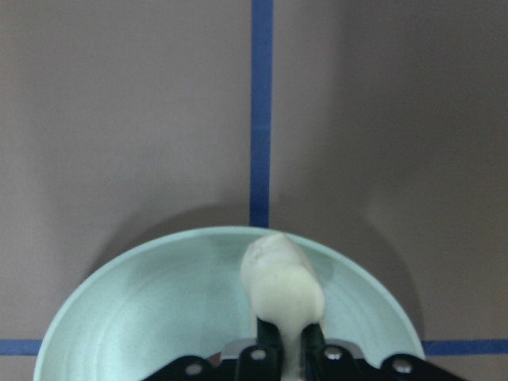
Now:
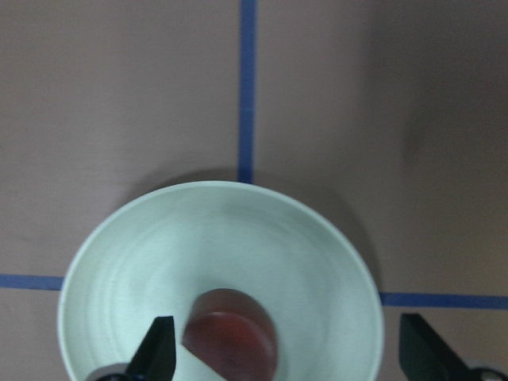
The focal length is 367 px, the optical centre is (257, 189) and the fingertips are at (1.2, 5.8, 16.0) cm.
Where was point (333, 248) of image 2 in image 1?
[367, 295]
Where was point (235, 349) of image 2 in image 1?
out of view
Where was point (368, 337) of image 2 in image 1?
out of view
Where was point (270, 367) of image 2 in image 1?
out of view
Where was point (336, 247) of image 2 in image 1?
[370, 294]
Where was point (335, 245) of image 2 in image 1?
[369, 292]
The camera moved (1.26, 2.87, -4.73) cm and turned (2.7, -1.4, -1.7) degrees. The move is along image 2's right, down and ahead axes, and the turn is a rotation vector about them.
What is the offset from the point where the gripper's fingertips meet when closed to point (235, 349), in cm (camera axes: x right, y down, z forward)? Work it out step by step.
In image 1: out of view, so can't triangulate
Depth by eye ≈ 20.9 cm
Right of the camera = (x − centre x) × depth ÷ focal length = (235 − 257) × 20.9 ÷ 367 = -1.3 cm
Down from the camera = (y − centre y) × depth ÷ focal length = (349 − 189) × 20.9 ÷ 367 = 9.1 cm
Offset = (right, down, depth) − fingertips = (-1.3, 9.1, 20.9) − (1.2, 5.8, 16.0) = (-2.5, 3.3, 4.9) cm
Between the fingers? no
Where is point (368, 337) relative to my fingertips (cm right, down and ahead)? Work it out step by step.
In image 1: out of view, so can't triangulate
Depth by eye ≈ 23.1 cm
Right of the camera = (x − centre x) × depth ÷ focal length = (368 − 257) × 23.1 ÷ 367 = 7.0 cm
Down from the camera = (y − centre y) × depth ÷ focal length = (337 − 189) × 23.1 ÷ 367 = 9.3 cm
Offset = (right, down, depth) − fingertips = (7.0, 9.3, 23.1) − (1.2, 5.8, 16.0) = (5.8, 3.5, 7.1) cm
Between the fingers? no
